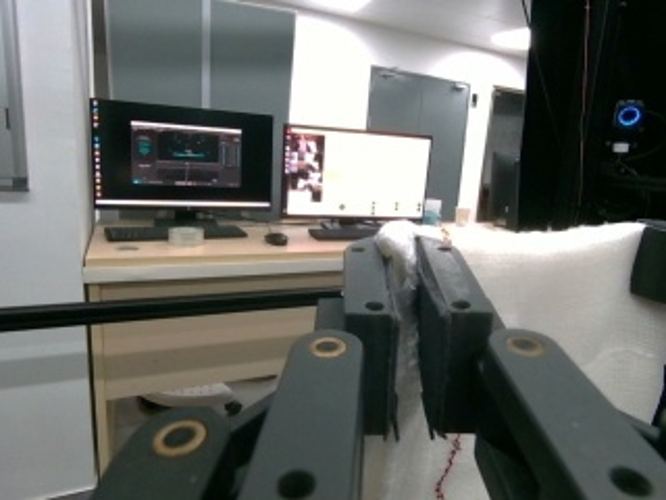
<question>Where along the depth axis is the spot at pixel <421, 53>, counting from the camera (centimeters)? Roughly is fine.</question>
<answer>Roughly 481 centimeters.</answer>
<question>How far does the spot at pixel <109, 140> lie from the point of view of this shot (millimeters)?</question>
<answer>Roughly 1479 millimeters.</answer>
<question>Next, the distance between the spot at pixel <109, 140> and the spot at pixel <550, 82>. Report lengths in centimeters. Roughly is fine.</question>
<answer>Roughly 138 centimeters.</answer>
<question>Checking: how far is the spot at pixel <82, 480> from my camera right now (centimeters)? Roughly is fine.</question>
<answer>Roughly 127 centimeters.</answer>
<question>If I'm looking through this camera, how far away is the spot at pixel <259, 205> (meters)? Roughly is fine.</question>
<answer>Roughly 1.73 meters.</answer>
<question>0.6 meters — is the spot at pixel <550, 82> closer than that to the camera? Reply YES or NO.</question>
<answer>NO.</answer>
